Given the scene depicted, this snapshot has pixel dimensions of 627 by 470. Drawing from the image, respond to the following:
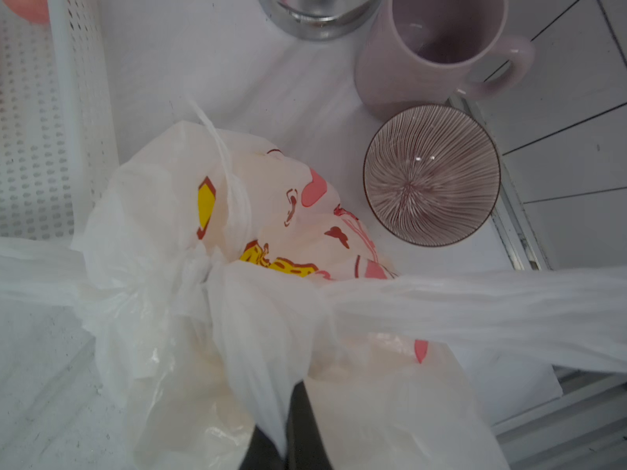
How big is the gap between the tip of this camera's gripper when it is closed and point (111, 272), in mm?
92

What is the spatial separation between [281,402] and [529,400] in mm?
326

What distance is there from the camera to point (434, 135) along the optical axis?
24.3 centimetres

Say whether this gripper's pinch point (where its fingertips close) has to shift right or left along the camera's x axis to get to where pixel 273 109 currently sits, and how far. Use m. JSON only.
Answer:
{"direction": "left", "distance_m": 0.036}

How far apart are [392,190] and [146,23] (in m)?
0.33

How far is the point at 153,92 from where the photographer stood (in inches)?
11.02

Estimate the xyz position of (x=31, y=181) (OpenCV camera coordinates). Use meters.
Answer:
(-0.327, -0.058, 0.270)

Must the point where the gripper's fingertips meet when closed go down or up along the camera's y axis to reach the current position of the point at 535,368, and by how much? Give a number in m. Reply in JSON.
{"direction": "down", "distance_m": 0.074}

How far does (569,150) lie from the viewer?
0.825 ft

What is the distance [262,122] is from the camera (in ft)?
0.95

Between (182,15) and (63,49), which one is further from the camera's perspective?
(182,15)

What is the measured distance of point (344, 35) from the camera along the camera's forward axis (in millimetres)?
295

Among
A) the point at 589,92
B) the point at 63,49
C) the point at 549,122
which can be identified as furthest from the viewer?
the point at 549,122

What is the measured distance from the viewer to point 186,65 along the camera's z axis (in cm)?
28.5

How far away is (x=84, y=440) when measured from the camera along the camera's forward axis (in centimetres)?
26.6

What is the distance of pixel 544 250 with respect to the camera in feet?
1.01

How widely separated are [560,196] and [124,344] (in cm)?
36.8

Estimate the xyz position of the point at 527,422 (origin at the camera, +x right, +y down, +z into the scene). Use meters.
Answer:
(0.209, 0.173, 0.285)

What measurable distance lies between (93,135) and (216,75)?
144 mm

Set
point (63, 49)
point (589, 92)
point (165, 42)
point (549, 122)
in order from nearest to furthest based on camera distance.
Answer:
point (63, 49)
point (589, 92)
point (549, 122)
point (165, 42)

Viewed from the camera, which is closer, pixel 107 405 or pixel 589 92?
pixel 589 92

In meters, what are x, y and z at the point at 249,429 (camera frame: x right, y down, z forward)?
(-0.028, 0.079, 0.112)

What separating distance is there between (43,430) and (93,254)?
1.058 feet

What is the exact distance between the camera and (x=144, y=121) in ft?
0.91

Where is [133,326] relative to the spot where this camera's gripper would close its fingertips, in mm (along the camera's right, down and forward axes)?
(-74, -11, 19)

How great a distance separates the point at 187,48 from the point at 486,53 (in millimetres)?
291

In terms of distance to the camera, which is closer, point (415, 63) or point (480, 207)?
point (415, 63)
